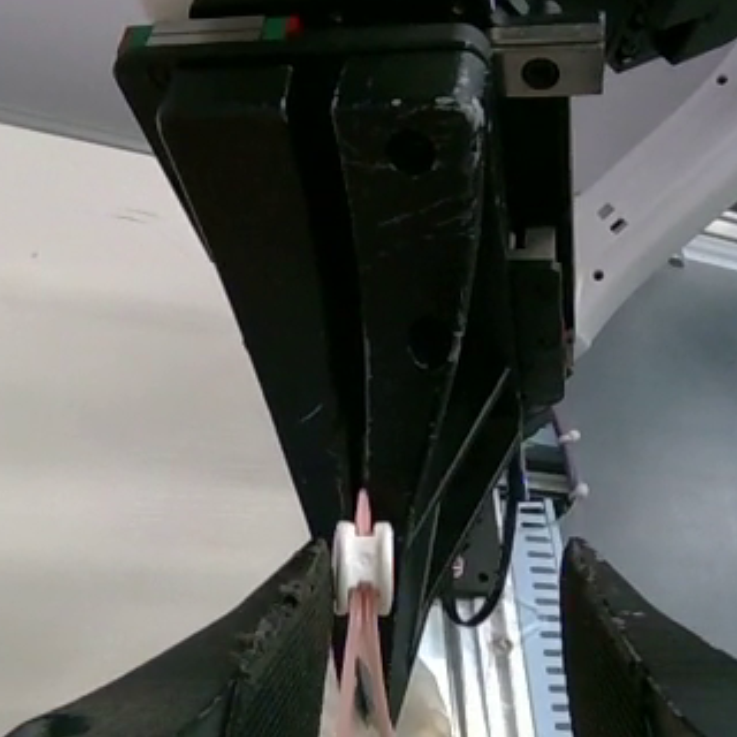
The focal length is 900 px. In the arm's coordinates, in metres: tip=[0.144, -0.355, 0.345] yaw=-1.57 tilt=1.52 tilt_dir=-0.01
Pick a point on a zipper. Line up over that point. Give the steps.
Zipper: pixel (365, 567)
Spot straight below the gripper: (386, 643)
Gap right in the picture ≈ -0.008 m
Gap up in the picture ≈ 0.009 m
Picture right, in the arm's axes = (cos(yaw), sin(yaw)) = (cos(-1.57), sin(-1.57)) = (0.001, -1.000)
Picture up, in the arm's axes = (-sin(yaw), cos(yaw)) = (1.000, 0.001)
Move = gap right * picture right + gap up * picture up = -0.008 * (0.001, -1.000) + 0.009 * (1.000, 0.001) = (0.009, 0.008) m
Goal = tip + move = (0.144, -0.355) + (0.009, 0.008) = (0.153, -0.347) m
Length of the move = sqrt(0.009^2 + 0.008^2) = 0.012 m
Lined up before the move (within 0.02 m)? 0.012 < 0.02, so yes
